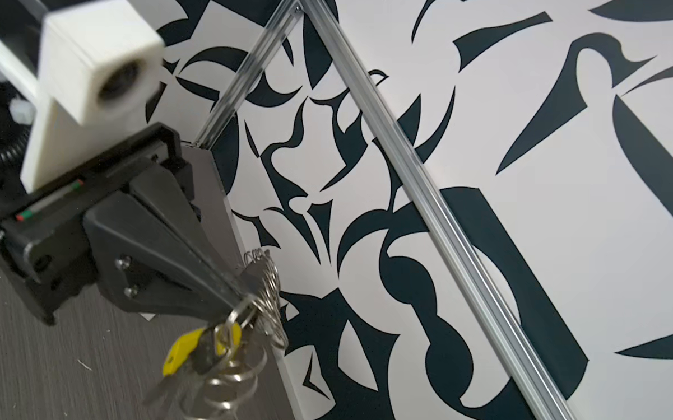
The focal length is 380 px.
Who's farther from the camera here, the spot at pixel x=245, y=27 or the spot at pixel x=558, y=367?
The spot at pixel x=245, y=27
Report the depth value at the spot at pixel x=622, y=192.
Around 44.6 centimetres
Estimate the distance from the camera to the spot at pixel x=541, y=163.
Around 49.7 centimetres
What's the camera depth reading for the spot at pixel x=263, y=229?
Around 81.5 centimetres
